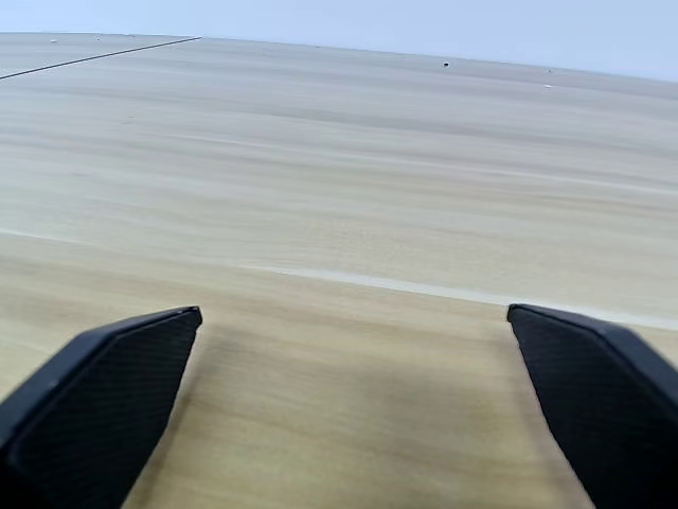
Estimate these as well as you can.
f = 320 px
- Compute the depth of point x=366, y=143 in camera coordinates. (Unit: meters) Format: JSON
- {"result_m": 0.226}
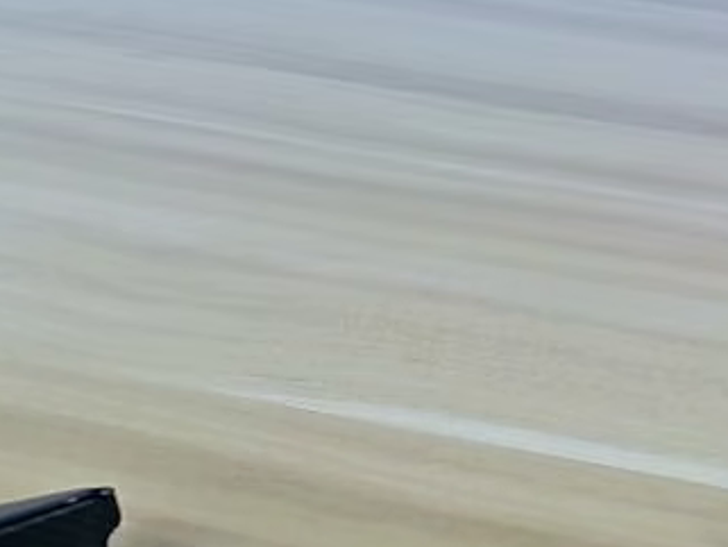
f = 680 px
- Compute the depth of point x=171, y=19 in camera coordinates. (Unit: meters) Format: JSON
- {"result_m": 0.333}
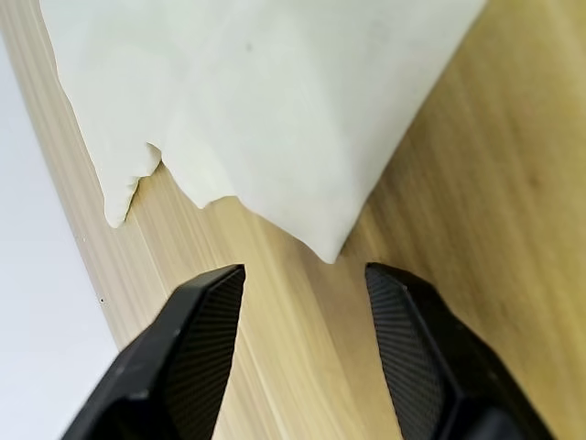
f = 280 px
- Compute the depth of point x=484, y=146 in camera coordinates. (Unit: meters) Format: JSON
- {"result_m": 0.072}
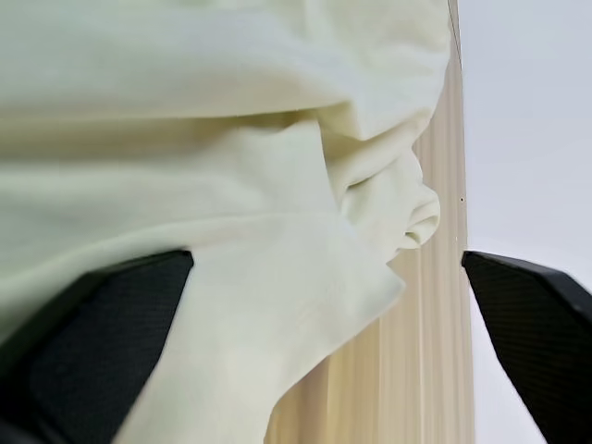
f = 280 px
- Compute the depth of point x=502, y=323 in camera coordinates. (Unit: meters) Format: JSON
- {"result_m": 0.075}
